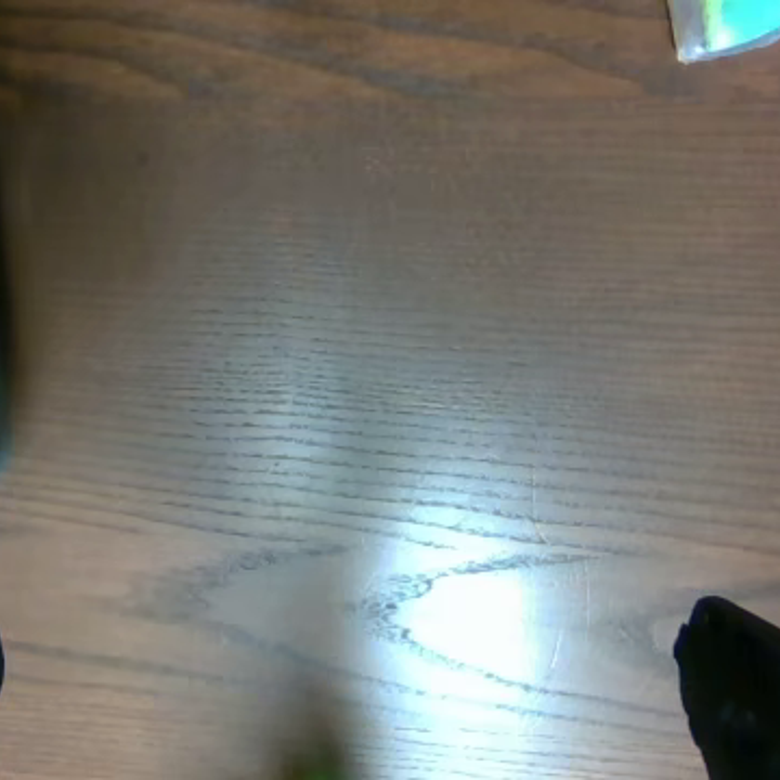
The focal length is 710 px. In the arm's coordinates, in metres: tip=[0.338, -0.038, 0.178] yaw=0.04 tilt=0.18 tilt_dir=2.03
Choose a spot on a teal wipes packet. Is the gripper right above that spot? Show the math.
Teal wipes packet: pixel (724, 40)
Where the gripper would land: (366, 339)
Error right in the image ≈ 0.105 m
Error up in the image ≈ 0.101 m
Image right, in the arm's axes = (cos(yaw), sin(yaw)) = (cos(0.04), sin(0.04)) = (0.999, 0.040)
Image up, in the arm's axes = (-sin(yaw), cos(yaw)) = (-0.040, 0.999)
Move = error right * image right + error up * image up = 0.105 * (0.999, 0.040) + 0.101 * (-0.040, 0.999) = (0.101, 0.105) m
Goal = tip + move = (0.338, -0.038) + (0.101, 0.105) = (0.439, 0.067) m
Length of the move = sqrt(0.101^2 + 0.105^2) = 0.146 m
Lined up (within 0.02 m)? 0.146 >= 0.02, so no
